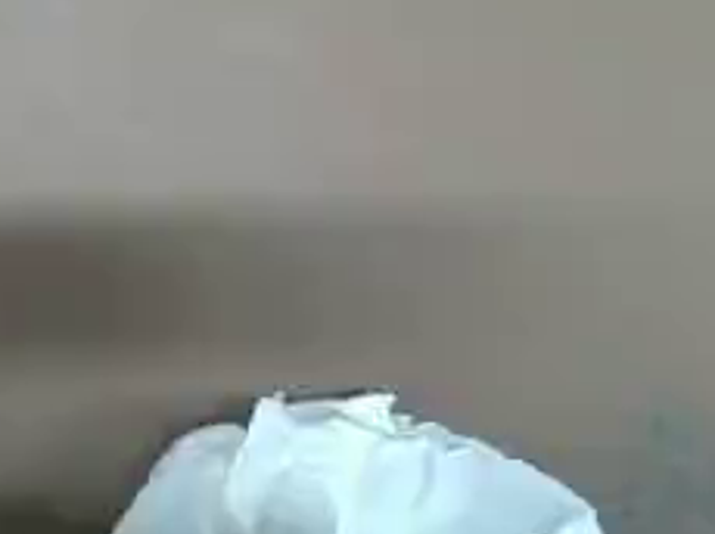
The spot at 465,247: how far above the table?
roughly 0.0 cm
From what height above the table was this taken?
roughly 25.3 cm
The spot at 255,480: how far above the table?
roughly 2.8 cm
